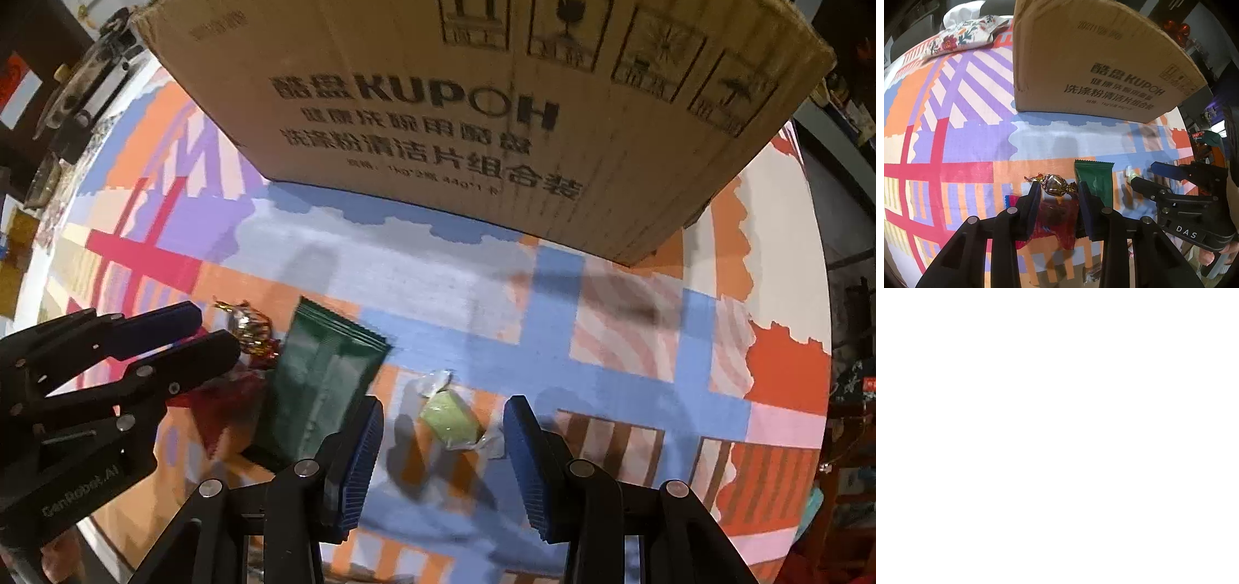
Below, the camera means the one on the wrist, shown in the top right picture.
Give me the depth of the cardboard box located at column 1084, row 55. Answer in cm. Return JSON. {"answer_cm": 8.8}
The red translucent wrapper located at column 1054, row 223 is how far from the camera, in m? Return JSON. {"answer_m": 0.116}
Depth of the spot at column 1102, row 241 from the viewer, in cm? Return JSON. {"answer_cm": 14.5}
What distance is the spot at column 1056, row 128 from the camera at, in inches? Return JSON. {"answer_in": 6.9}
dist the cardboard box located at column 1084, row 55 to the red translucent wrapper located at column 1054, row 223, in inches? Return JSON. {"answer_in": 5.9}
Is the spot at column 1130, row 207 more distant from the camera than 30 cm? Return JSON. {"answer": false}
